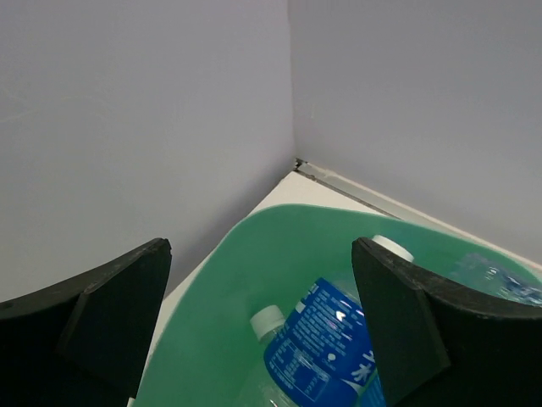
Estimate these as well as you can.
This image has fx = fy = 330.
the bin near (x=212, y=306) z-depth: 237 mm
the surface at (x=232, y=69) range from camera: 423 mm
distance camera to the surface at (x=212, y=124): 438 mm
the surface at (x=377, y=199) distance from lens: 570 mm
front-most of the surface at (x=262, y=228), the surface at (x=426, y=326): the surface at (x=426, y=326)
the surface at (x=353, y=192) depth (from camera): 587 mm
